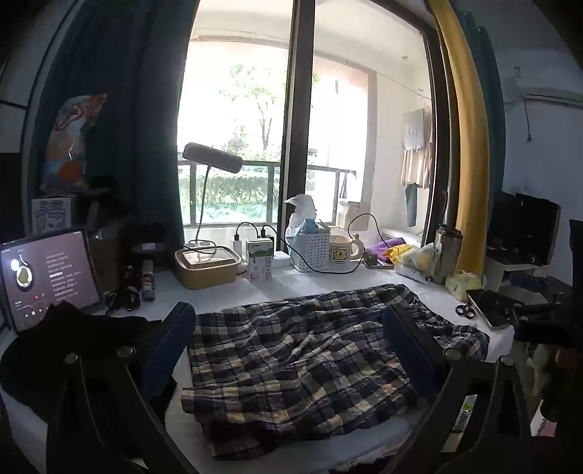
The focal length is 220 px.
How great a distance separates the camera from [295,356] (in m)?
0.31

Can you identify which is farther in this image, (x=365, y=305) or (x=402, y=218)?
(x=402, y=218)

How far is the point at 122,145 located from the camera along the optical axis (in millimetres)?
456

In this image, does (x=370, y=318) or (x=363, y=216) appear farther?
(x=363, y=216)

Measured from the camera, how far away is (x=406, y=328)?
0.09 meters

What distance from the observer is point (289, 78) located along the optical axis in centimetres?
63.7

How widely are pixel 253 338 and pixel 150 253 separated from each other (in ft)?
1.02

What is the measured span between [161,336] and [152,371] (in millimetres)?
17

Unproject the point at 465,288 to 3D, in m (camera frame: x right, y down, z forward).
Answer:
(0.491, 0.129, 0.474)

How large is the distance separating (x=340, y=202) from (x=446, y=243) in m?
2.02

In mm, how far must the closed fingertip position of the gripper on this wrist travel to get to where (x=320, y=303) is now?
330

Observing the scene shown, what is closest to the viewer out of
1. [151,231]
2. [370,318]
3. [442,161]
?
[370,318]

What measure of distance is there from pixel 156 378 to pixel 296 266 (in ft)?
2.02

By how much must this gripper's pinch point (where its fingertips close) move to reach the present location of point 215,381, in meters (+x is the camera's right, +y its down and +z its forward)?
(-0.104, 0.160, 0.128)

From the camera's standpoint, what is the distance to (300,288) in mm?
568

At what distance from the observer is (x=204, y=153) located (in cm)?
48.8

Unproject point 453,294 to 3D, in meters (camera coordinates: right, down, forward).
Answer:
(0.460, 0.146, 0.490)

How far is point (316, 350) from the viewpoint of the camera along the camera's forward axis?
30.9 cm

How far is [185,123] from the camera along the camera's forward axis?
1.42 meters

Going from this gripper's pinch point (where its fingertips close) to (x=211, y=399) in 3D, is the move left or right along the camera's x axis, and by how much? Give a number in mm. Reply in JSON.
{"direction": "left", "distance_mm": 80}

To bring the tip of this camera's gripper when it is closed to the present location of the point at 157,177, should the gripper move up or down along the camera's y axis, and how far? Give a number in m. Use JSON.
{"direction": "up", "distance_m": 0.203}

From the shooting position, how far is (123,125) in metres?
0.44

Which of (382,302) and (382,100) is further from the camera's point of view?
(382,100)

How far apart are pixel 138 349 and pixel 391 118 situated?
265.4cm

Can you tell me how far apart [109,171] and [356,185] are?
241.0 cm

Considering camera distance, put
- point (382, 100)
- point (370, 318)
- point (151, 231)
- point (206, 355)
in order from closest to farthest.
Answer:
point (206, 355) → point (370, 318) → point (151, 231) → point (382, 100)

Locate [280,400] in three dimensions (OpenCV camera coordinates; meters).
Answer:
(-0.010, 0.174, 0.201)
